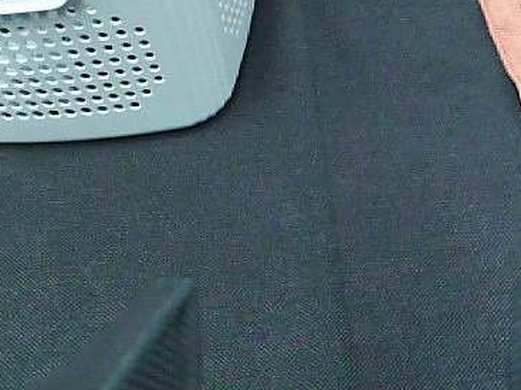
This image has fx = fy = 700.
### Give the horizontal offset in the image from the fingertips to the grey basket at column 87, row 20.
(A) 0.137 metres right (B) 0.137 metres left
(B)

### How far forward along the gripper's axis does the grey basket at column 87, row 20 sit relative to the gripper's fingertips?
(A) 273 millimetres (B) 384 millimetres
(A)

